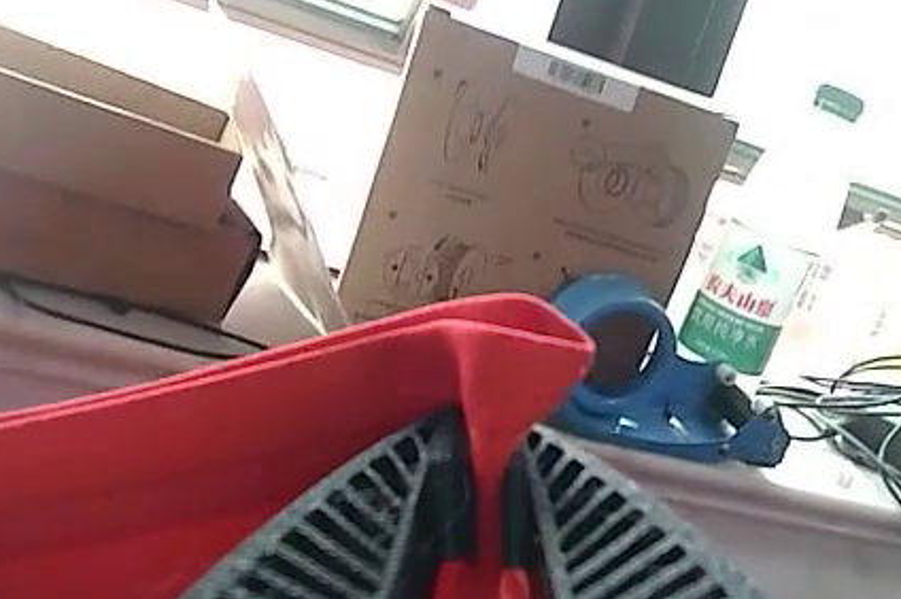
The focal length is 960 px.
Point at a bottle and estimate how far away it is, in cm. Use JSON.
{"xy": [757, 275], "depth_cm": 58.1}
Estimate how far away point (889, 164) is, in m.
1.04
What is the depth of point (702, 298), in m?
0.60
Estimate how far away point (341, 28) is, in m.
0.89
